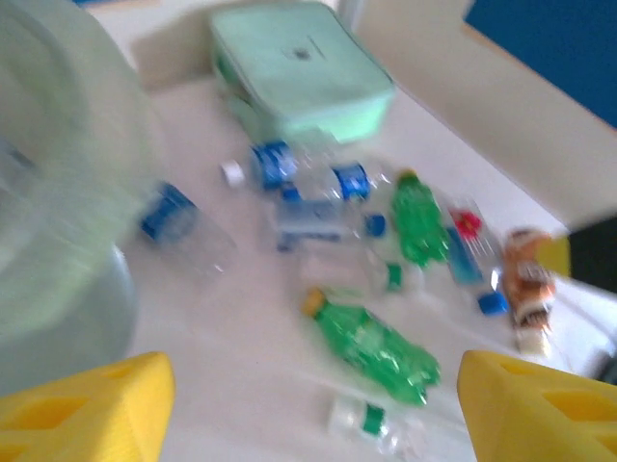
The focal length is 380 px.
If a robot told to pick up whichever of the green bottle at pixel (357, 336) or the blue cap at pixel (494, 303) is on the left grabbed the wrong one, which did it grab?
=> the blue cap
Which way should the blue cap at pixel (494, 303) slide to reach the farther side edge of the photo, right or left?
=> left
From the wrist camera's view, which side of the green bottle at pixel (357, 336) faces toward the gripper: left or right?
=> left
